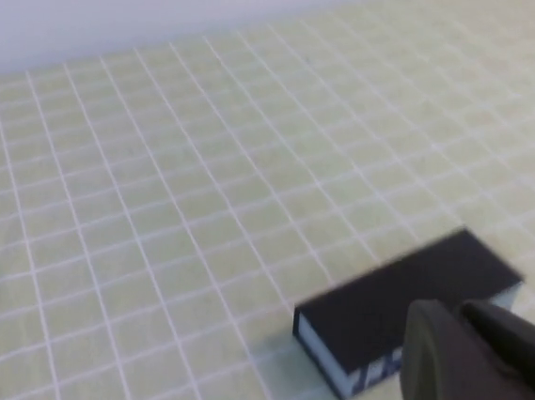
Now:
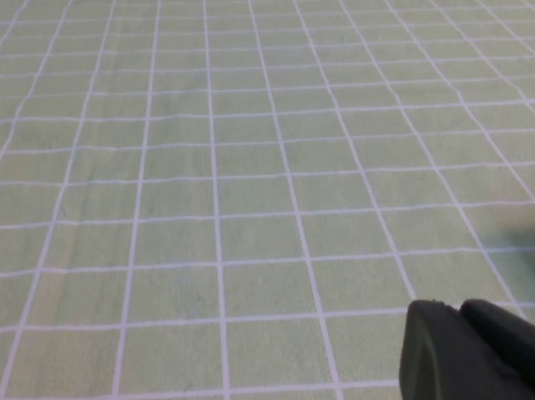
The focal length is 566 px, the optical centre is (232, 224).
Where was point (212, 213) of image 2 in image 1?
[52, 380]
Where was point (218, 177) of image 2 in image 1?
[51, 340]
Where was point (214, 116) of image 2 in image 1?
[36, 271]
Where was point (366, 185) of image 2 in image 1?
[167, 316]
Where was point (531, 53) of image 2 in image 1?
[278, 141]
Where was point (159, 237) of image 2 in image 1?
out of view
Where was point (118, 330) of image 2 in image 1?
out of view
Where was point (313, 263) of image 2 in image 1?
out of view
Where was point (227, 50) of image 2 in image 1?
[33, 185]
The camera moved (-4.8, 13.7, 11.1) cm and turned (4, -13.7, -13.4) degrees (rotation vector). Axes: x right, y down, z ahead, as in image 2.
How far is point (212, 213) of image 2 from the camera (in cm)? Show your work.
In image 1: (52, 380)
Lens distortion: small
Without the rotation = (52, 380) rotated by (-4, 13.7, 13.4) degrees = (156, 384)
Disparity in y = 384 - 213 = 171 px
Pixels from centre = 384 - 224 = 160 px
Depth = (focal length · move down - pixels from centre · move ahead) / disparity = (566 · 13.7 - 160 · 11.1) / 171 = (7754.2 - 1776) / 171 = 5978.2 / 171 = 35.0 cm
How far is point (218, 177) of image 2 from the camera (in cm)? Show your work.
In image 1: (51, 340)
Lens distortion: small
Without the rotation = (51, 340) rotated by (-4, 13.7, 13.4) degrees = (164, 346)
Disparity in y = 346 - 177 = 169 px
Pixels from centre = 346 - 224 = 122 px
Depth = (focal length · move down - pixels from centre · move ahead) / disparity = (566 · 13.7 - 122 · 11.1) / 169 = (7754.2 - 1354.2) / 169 = 6400 / 169 = 37.9 cm
